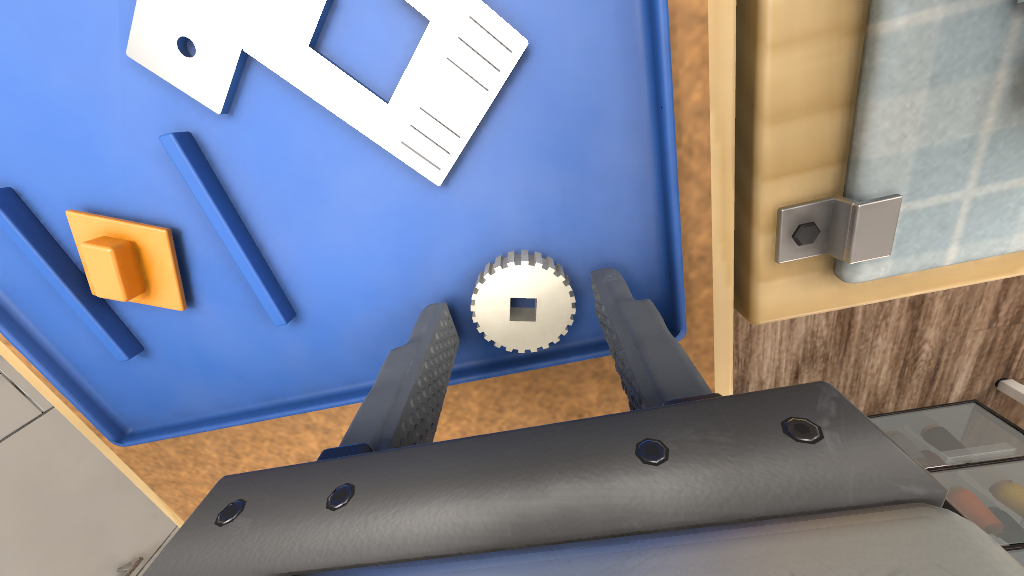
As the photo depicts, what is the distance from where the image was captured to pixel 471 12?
11.5 centimetres

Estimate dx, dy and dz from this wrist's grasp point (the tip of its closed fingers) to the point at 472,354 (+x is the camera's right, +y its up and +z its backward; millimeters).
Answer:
(-23, -24, -24)

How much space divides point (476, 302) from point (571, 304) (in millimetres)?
39

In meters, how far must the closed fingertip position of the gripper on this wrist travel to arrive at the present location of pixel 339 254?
0.080

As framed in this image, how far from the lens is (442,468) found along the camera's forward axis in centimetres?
6.1

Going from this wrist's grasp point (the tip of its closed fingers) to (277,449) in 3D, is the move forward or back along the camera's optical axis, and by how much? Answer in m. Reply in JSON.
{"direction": "forward", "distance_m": 0.061}

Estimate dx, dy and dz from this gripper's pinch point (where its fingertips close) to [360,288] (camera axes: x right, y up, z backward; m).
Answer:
(-0.071, 0.008, -0.010)

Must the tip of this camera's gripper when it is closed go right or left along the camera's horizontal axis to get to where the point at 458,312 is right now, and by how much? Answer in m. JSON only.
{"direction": "left", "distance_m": 0.028}

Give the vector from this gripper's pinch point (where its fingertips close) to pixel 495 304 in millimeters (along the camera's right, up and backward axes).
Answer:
(-11, 1, 1)

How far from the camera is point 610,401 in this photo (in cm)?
19.2

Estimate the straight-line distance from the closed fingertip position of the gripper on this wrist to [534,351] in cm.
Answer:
2.2

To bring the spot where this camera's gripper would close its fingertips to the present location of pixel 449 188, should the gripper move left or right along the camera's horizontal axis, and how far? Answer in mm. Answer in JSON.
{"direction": "left", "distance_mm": 28}

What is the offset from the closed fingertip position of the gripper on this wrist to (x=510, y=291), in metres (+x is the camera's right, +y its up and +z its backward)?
(-0.005, 0.007, 0.004)

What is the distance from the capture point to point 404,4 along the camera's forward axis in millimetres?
118

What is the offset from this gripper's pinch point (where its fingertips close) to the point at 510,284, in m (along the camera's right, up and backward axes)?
(-0.005, 0.009, 0.006)

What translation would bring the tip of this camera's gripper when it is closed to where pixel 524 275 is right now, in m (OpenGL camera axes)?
(0.001, 0.013, 0.007)

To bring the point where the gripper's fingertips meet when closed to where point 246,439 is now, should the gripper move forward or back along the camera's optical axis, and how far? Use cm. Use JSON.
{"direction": "forward", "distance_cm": 5.8}

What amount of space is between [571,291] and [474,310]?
41mm

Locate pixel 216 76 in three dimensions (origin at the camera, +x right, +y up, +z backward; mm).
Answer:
(-99, 71, -124)

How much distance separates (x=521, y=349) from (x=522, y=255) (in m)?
0.042
